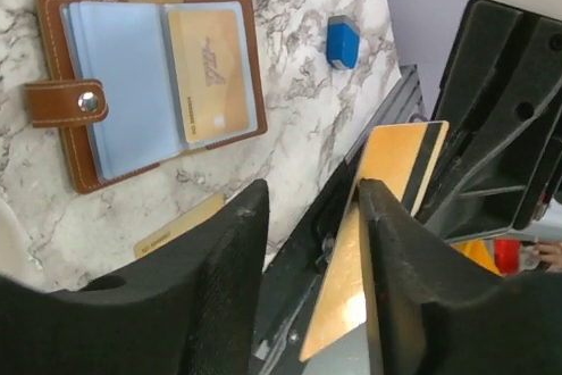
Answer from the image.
The left-right offset of the wallet at column 150, row 96 with respect to the end effector is 0.103 metres to the left.
Only counting the approach direction, the wallet at column 150, row 96 is forward of the fingertip plane by 0.122 metres.
